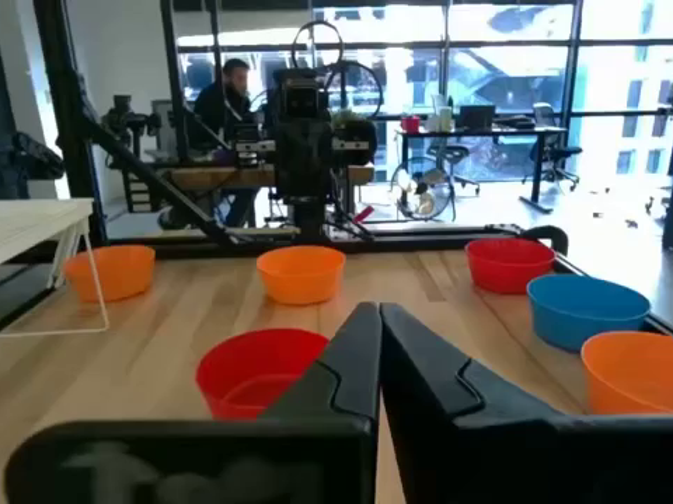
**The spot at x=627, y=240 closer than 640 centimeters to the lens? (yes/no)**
Yes.

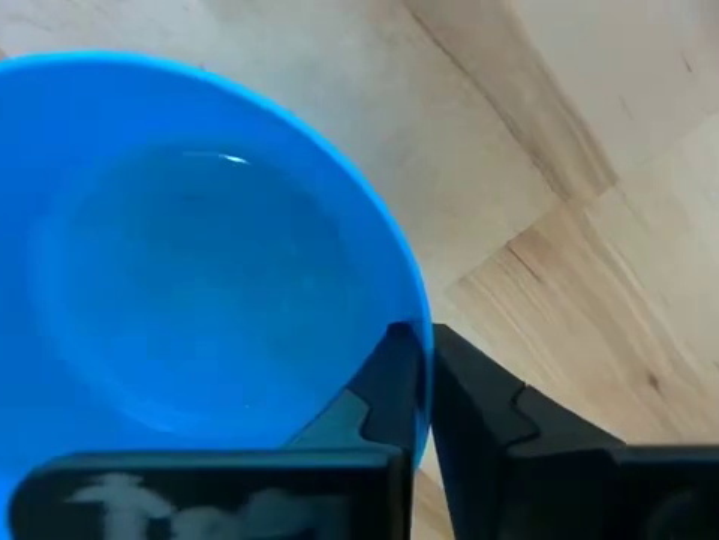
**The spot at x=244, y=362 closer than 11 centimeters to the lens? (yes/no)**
No.

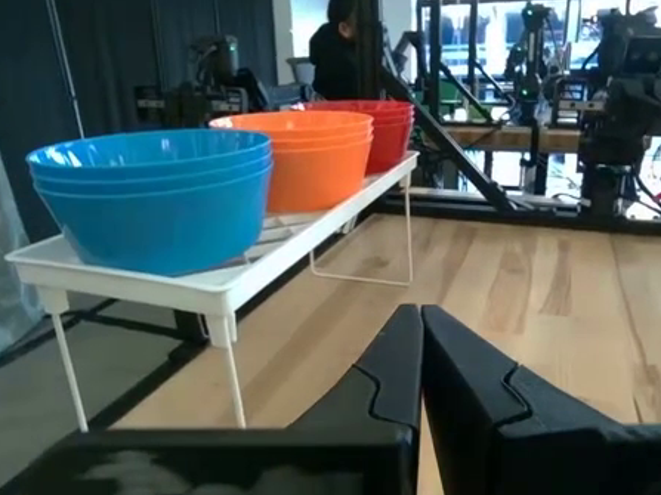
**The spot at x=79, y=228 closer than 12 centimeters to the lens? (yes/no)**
No.

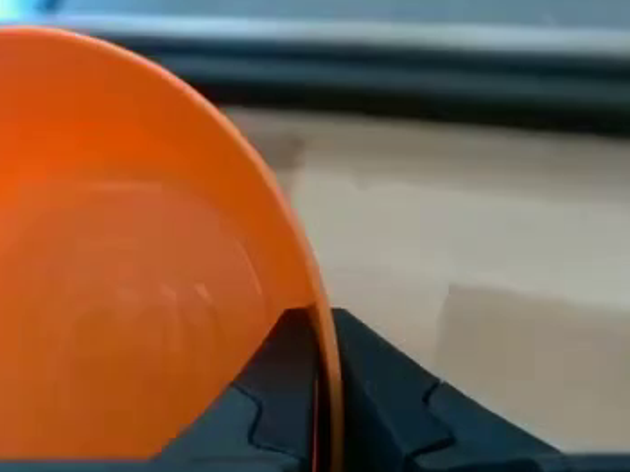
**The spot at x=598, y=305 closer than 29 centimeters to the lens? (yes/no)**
Yes.

